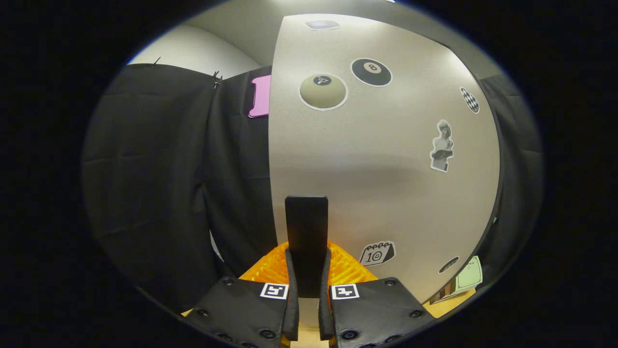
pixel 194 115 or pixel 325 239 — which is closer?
pixel 325 239

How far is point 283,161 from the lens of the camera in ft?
0.460

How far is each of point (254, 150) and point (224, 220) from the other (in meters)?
0.445

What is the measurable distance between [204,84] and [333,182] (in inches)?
36.81

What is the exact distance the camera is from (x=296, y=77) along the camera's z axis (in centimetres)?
12.9

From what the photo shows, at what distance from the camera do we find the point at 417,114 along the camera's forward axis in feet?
0.390

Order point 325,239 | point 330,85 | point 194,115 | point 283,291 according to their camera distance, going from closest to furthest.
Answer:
1. point 283,291
2. point 325,239
3. point 330,85
4. point 194,115

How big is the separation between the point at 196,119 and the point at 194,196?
0.466 m

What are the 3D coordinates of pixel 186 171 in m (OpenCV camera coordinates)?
(-0.652, -0.038, 0.626)

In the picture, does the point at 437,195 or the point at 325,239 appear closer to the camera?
the point at 325,239

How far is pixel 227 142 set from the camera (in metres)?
0.647

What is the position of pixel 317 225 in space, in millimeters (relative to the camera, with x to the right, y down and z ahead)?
(5, 39, 105)

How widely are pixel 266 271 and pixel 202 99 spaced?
906mm

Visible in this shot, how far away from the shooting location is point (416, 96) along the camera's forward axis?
0.374ft

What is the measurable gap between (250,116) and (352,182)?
71.0cm

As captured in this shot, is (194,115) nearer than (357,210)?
No

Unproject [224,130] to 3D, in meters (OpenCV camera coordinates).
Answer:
(-0.417, -0.259, 0.639)

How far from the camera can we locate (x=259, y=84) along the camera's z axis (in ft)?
2.204

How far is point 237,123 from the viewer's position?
0.670m

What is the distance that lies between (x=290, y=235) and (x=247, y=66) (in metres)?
1.273

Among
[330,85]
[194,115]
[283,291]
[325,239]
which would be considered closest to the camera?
[283,291]

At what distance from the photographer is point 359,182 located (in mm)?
138

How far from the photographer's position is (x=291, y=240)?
106 millimetres
